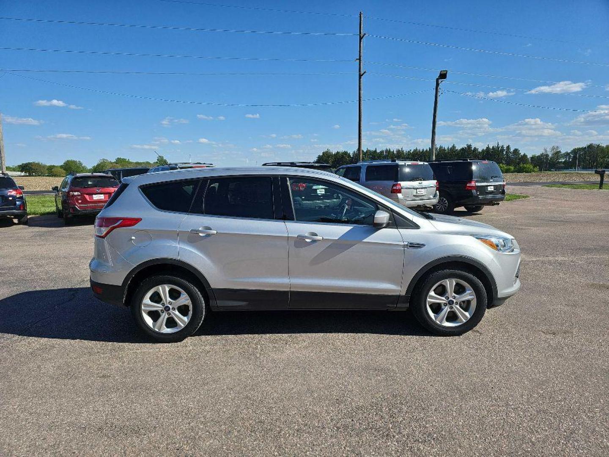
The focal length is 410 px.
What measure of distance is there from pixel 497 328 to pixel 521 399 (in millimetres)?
1462

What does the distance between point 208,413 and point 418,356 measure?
1946mm

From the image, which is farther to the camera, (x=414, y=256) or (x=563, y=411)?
(x=414, y=256)

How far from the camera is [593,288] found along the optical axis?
19.1 feet

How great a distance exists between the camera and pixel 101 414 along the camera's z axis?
2.97 m

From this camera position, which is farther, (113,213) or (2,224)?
(2,224)

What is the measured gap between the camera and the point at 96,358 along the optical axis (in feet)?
12.6

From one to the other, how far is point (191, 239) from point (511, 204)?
59.4 ft

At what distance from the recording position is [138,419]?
2906mm

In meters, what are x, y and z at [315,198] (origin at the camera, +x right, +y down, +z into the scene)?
(0.11, -0.32, 4.29)

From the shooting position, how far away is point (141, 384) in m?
3.37

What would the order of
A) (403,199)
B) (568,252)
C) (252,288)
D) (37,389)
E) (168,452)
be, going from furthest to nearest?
(403,199) → (568,252) → (252,288) → (37,389) → (168,452)

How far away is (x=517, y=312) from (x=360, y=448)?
3218 millimetres

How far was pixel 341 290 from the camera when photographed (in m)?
4.15

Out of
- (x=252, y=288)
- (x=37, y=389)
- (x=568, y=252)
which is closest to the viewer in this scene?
(x=37, y=389)

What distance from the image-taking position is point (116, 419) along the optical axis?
2.90m

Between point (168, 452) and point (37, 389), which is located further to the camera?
point (37, 389)

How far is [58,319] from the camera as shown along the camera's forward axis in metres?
4.86

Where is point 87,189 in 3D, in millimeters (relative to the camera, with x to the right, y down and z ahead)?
(-6878, -1239, 13016)

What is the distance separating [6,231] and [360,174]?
11.2 m

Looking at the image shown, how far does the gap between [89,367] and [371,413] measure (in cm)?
252

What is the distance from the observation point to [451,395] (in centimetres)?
315

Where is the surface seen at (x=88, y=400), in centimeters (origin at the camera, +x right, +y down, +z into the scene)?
(-165, 132, 314)
